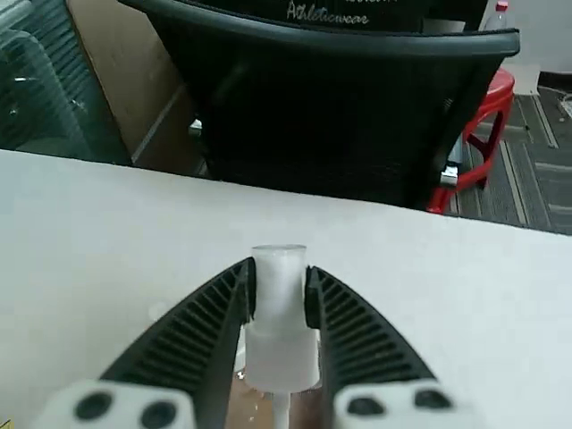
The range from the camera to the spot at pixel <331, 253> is 45 cm.
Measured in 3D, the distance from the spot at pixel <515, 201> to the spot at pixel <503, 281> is 120 cm.
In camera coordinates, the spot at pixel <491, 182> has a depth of 153 cm.
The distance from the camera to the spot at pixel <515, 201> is 148 cm.
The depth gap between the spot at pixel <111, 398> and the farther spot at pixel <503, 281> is 36 cm.
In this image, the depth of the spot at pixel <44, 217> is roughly 48 cm.
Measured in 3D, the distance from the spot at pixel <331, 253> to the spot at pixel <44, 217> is 34 cm.
